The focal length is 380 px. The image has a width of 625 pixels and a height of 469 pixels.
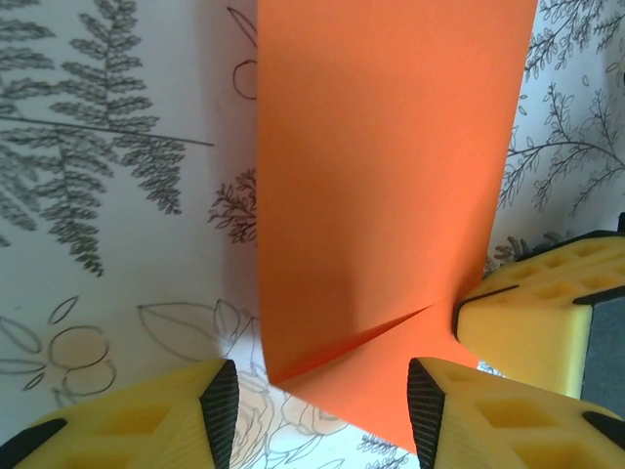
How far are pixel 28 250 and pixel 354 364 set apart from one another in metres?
0.089

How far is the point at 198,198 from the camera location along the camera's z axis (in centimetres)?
8.2

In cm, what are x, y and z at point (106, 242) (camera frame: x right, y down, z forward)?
(-4.2, 0.2, 7.6)

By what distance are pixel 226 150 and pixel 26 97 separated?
35 mm

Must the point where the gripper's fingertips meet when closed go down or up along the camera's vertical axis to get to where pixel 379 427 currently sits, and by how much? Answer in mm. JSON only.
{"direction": "down", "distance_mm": 34}

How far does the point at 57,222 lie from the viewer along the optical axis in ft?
0.230

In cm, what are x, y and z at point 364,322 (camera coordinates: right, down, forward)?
(1.5, 2.6, 11.4)

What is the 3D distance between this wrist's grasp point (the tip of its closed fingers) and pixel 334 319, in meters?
0.018

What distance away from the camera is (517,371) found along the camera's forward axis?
0.384 feet

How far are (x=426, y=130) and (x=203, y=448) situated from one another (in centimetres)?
9.3

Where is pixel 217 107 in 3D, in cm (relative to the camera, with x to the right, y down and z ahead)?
(-2.0, -2.6, 7.9)

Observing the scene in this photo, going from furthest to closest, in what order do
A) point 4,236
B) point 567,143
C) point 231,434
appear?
1. point 567,143
2. point 231,434
3. point 4,236

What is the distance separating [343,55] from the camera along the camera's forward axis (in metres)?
0.087

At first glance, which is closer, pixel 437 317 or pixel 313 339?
pixel 313 339

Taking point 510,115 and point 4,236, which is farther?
point 510,115

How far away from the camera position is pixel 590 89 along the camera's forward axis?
14.5cm

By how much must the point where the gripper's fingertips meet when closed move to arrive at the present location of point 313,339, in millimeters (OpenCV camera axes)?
(-2, -5, 14)

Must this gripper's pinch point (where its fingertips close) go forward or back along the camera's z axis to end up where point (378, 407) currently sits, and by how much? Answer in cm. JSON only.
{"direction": "forward", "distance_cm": 3.6}

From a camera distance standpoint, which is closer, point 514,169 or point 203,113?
point 203,113

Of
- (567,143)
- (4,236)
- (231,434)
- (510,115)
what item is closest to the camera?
(4,236)

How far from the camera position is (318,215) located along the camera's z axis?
0.096m

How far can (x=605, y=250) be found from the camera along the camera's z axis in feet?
0.427

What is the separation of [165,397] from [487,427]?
0.189 ft

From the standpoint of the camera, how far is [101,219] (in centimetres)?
7.4

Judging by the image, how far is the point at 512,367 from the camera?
11.8 cm

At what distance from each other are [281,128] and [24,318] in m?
0.064

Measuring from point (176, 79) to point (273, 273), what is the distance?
1.92 inches
